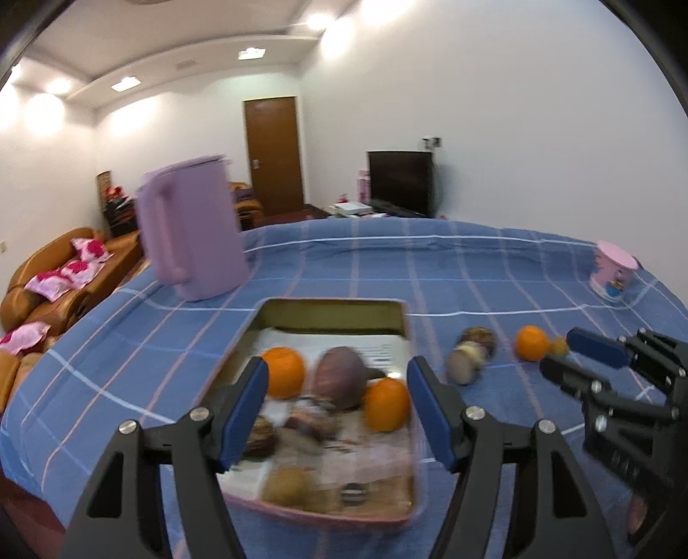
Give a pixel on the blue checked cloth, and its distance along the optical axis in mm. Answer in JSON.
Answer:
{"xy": [366, 275], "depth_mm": 400}

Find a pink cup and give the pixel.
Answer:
[612, 273]

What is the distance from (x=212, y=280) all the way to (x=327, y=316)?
21.0 centimetres

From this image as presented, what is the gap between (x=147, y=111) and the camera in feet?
8.26

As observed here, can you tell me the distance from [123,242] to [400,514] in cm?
350.7

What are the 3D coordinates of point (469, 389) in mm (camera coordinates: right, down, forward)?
(117, 84, 201)

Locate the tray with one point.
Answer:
(410, 486)

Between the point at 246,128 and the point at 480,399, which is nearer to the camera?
the point at 480,399

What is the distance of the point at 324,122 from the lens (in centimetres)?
291.7

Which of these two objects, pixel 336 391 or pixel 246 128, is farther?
pixel 246 128

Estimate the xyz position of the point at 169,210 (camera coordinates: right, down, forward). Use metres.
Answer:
(-0.233, -0.117, 0.299)

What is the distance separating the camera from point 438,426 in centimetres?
7.5

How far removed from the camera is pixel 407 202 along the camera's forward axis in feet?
5.64

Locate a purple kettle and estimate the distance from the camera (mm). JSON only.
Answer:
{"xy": [193, 232], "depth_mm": 330}

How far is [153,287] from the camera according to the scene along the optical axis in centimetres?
37.9

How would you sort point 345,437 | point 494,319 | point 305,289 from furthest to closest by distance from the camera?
point 305,289
point 494,319
point 345,437

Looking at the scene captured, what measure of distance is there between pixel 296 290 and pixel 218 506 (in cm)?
34.0

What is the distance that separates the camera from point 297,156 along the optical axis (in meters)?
3.91

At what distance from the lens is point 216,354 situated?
25.8 cm

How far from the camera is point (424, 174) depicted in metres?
1.47

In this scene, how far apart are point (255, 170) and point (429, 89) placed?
317.7cm
